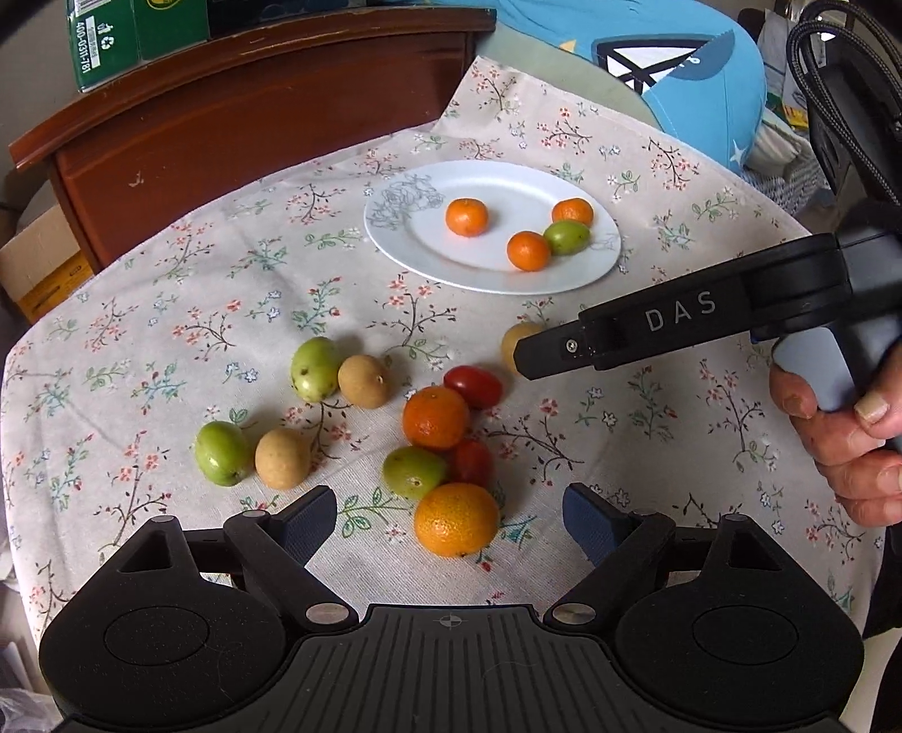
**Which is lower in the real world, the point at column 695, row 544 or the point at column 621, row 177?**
point at column 621, row 177

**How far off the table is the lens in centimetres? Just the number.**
18.7

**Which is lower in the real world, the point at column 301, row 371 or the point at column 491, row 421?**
point at column 491, row 421

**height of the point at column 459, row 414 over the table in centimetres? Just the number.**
2.0

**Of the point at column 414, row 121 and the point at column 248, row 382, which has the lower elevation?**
point at column 248, row 382

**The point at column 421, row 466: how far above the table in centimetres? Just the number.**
1.9

